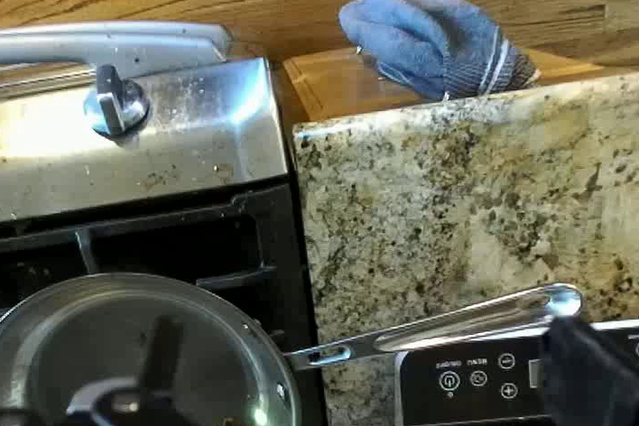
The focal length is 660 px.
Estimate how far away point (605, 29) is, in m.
1.392
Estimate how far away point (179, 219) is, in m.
0.520
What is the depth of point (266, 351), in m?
0.521
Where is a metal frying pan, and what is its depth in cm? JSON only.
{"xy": [66, 341], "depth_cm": 53.9}
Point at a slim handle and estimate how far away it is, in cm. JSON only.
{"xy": [523, 310], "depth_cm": 45.0}
